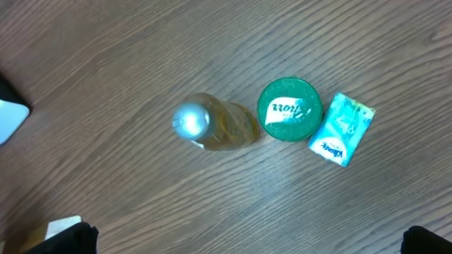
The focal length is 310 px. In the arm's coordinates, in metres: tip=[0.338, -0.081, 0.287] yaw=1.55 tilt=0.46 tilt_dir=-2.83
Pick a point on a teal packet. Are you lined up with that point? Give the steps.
Teal packet: pixel (336, 140)
Going straight down, the gripper lands at: (294, 158)
Gap right in the picture ≈ 0.047 m
Gap up in the picture ≈ 0.025 m
Picture right, in the arm's axes = (cos(yaw), sin(yaw)) = (cos(1.55), sin(1.55)) = (0.021, 1.000)
Picture up, in the arm's axes = (-sin(yaw), cos(yaw)) = (-1.000, 0.021)
Move = gap right · picture right + gap up · picture up = 0.047 · (0.021, 1.000) + 0.025 · (-1.000, 0.021) = (-0.024, 0.048) m
Goal = tip + move = (0.338, -0.081) + (-0.024, 0.048) = (0.314, -0.033) m
Distance to move = √((-0.024)² + 0.048²) = 0.054 m
Lined up (within 0.02 m)? 0.054 ≥ 0.02, so no
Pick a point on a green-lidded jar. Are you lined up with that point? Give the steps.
Green-lidded jar: pixel (290, 106)
Going straight down, the gripper lands at: (294, 158)
Gap right in the picture ≈ -0.001 m
Gap up in the picture ≈ 0.059 m
Picture right, in the arm's axes = (cos(yaw), sin(yaw)) = (cos(1.55), sin(1.55)) = (0.021, 1.000)
Picture up, in the arm's axes = (-sin(yaw), cos(yaw)) = (-1.000, 0.021)
Move = gap right · picture right + gap up · picture up = -0.001 · (0.021, 1.000) + 0.059 · (-1.000, 0.021) = (-0.059, 0.000) m
Goal = tip + move = (0.338, -0.081) + (-0.059, 0.000) = (0.279, -0.081) m
Distance to move = √((-0.059)² + 0.000²) = 0.059 m
Lined up (within 0.02 m)? 0.059 ≥ 0.02, so no
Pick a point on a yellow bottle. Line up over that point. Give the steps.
Yellow bottle: pixel (215, 122)
Going straight down, the gripper lands at: (294, 158)
Gap right in the picture ≈ -0.057 m
Gap up in the picture ≈ 0.041 m
Picture right, in the arm's axes = (cos(yaw), sin(yaw)) = (cos(1.55), sin(1.55)) = (0.021, 1.000)
Picture up, in the arm's axes = (-sin(yaw), cos(yaw)) = (-1.000, 0.021)
Move = gap right · picture right + gap up · picture up = -0.057 · (0.021, 1.000) + 0.041 · (-1.000, 0.021) = (-0.042, -0.056) m
Goal = tip + move = (0.338, -0.081) + (-0.042, -0.056) = (0.296, -0.137) m
Distance to move = √((-0.042)² + (-0.056)²) = 0.070 m
Lined up to begin with (within 0.02 m)? 0.070 ≥ 0.02, so no
